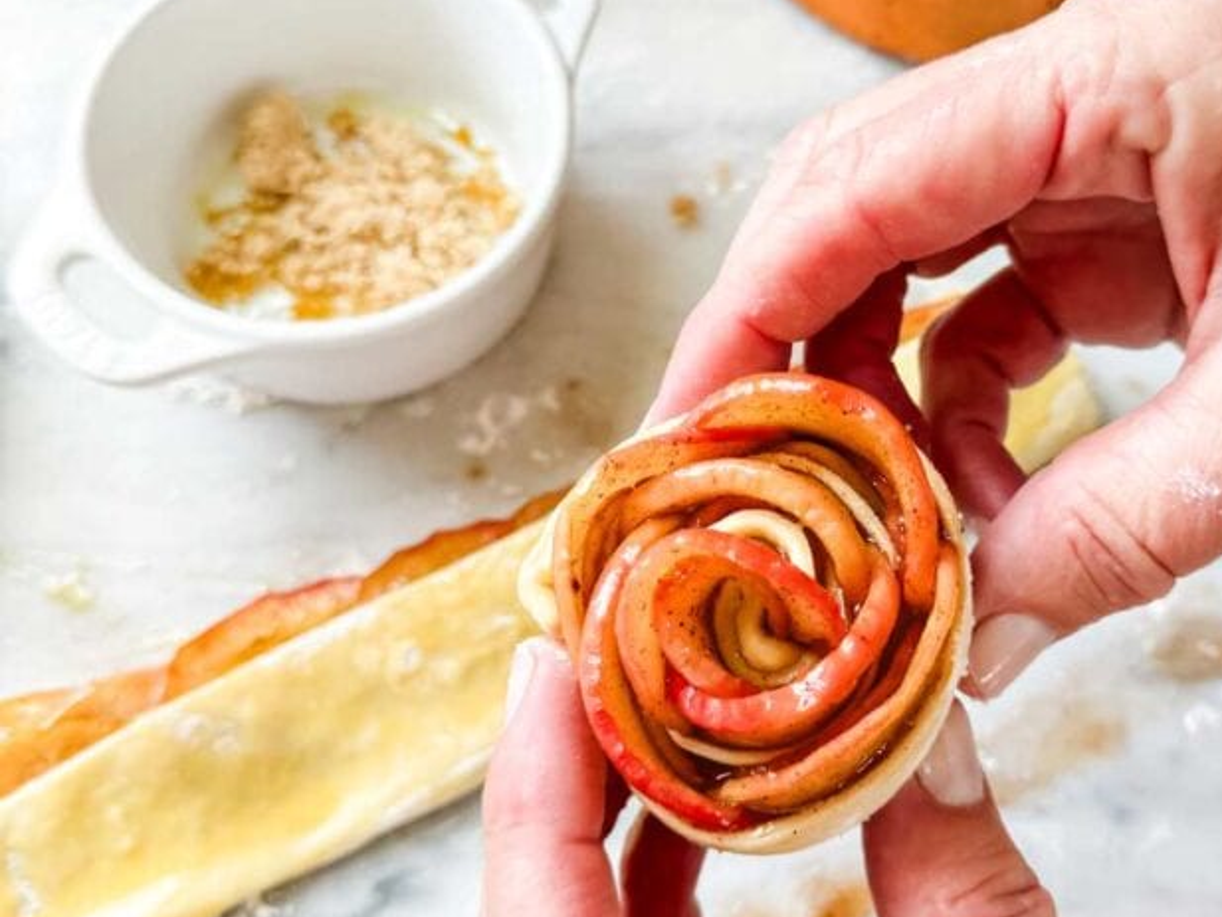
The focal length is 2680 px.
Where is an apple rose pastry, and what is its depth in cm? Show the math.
Pixel: (763, 612)
Edge pixels: (751, 850), (775, 377)
Apparent span = √((775 - 751)² + (850 - 377)²) = 474 px
Actual span ≈ 6.7 cm
Depth = focal length × actual span / apparent span = 2680 × 6.7 / 474 = 37.9 cm
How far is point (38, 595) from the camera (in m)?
0.483
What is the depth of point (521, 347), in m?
0.516
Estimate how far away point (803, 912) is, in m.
0.471
